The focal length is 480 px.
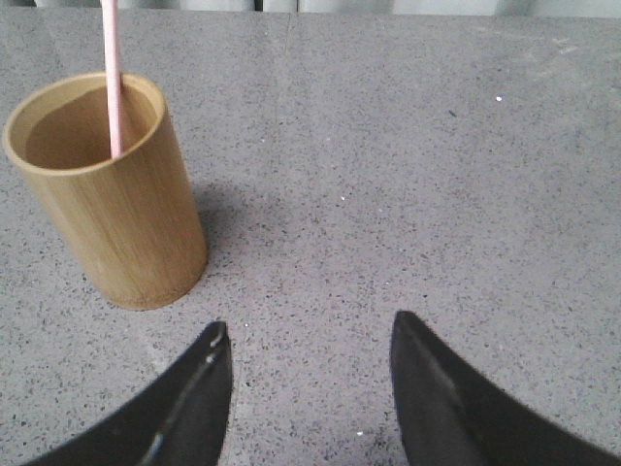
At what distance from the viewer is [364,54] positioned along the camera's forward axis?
522mm

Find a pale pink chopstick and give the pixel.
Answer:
[113, 79]

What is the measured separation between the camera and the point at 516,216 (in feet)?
1.225

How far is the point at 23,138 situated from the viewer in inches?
9.74

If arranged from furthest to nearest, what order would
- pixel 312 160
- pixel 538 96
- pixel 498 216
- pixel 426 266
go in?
pixel 538 96 > pixel 312 160 > pixel 498 216 > pixel 426 266

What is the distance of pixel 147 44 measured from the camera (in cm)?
53.4

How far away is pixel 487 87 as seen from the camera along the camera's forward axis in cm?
48.2

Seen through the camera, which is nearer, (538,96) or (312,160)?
(312,160)

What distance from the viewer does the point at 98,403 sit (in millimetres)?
282

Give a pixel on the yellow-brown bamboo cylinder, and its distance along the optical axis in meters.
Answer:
[114,193], 0.236 meters

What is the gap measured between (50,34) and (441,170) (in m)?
0.462

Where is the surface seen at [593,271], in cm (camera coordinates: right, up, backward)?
(20.1, -3.5, -34.0)

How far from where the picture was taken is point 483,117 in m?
0.452

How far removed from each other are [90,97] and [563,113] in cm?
40.9

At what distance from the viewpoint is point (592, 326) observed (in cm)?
31.2

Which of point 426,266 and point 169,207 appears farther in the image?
point 426,266

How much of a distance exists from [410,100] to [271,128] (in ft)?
0.465

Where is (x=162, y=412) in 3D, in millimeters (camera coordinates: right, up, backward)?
(-22, -29, -74)

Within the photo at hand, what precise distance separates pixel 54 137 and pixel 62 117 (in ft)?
0.039
